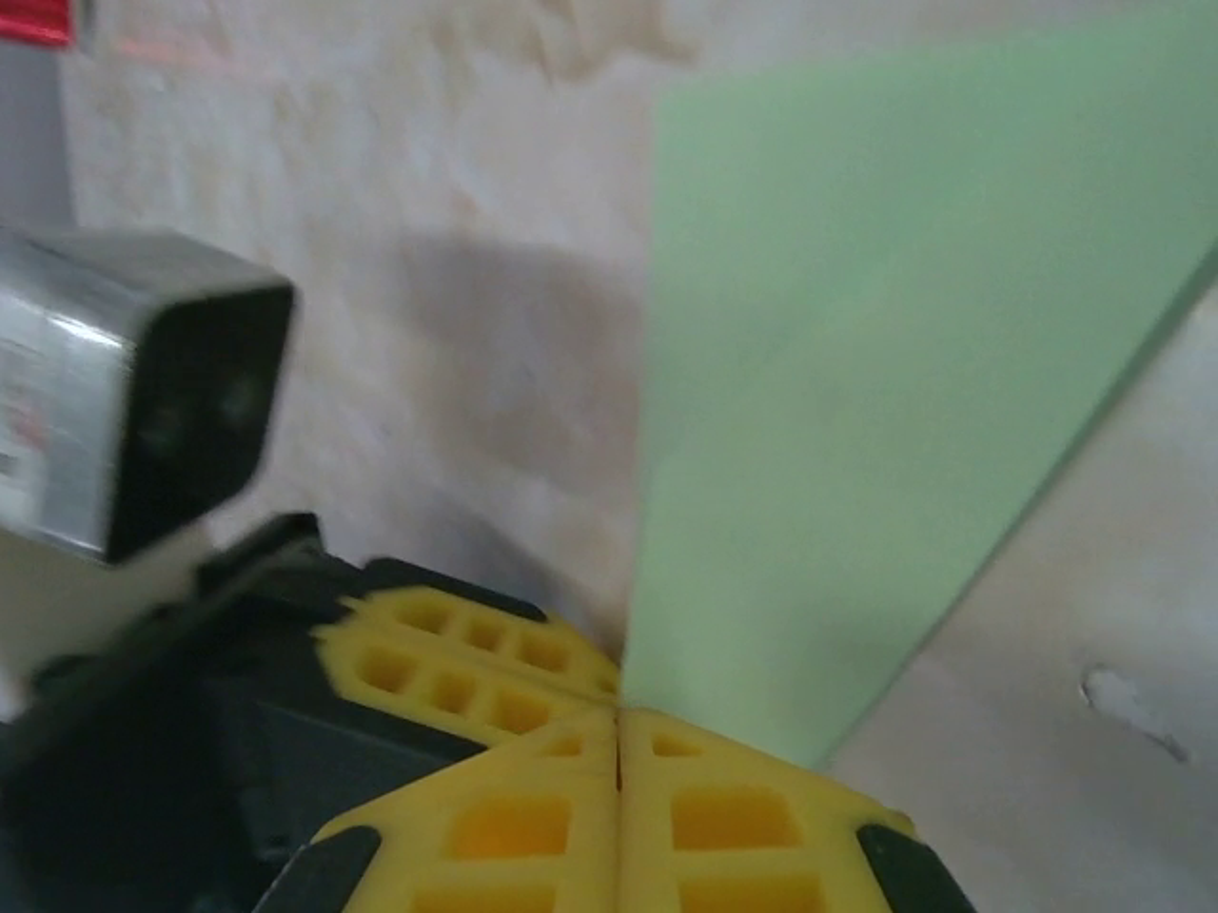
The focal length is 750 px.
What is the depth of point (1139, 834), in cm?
8.6
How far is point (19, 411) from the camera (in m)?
0.103
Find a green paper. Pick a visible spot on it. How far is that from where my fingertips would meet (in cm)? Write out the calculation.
Where the fingertips would meet: pixel (614, 747), depth ≈ 9.3 cm
Green paper: pixel (923, 255), depth ≈ 9.5 cm
Forward = object depth − fingertip depth = 9.5 − 9.3 = 0.2 cm
Right of the fingertips ≈ 3.9 cm
Down from the fingertips ≈ -6.2 cm
Distance = √(forward² + right² + down²) = √(0.2² + 3.9² + (-6.2)²) = 7.3 cm
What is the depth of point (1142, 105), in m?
0.076
